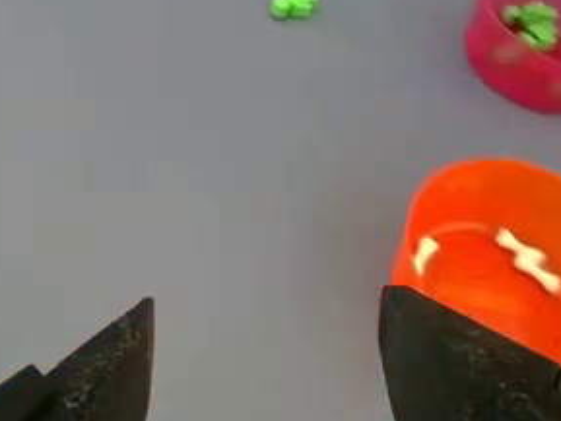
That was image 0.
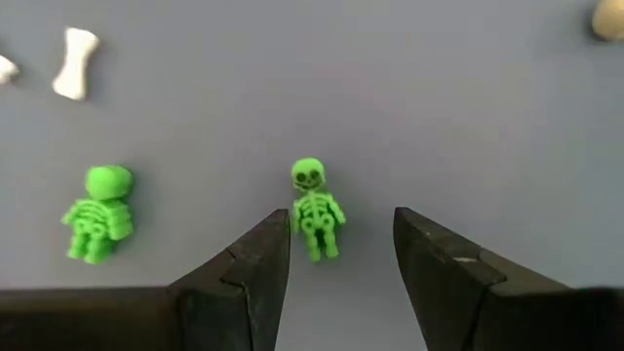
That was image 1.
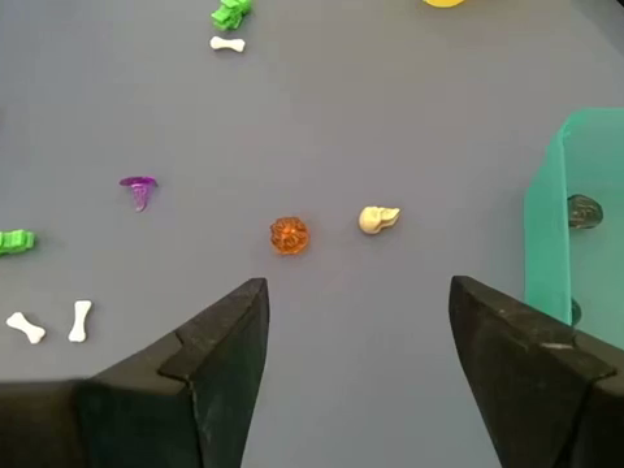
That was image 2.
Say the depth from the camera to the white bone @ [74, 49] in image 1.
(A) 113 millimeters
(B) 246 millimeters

A

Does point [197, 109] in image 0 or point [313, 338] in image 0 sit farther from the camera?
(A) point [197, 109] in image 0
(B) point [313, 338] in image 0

A

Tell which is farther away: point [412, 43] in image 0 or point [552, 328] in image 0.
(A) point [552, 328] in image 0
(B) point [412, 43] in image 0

B

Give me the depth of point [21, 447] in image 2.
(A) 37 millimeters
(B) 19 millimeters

A

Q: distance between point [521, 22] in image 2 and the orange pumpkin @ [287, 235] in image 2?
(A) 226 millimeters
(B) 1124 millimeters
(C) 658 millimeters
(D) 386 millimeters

A

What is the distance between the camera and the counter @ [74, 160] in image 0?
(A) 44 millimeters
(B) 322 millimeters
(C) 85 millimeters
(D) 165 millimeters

B

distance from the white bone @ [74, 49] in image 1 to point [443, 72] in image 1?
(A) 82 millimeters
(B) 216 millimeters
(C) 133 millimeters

C

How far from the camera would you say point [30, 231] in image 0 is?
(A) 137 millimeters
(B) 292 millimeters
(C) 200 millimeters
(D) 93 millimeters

B

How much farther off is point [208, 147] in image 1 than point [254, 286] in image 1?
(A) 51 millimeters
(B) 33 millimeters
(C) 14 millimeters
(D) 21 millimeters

A

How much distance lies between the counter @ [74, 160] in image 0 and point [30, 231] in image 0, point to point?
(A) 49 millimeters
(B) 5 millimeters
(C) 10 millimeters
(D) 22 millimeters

A

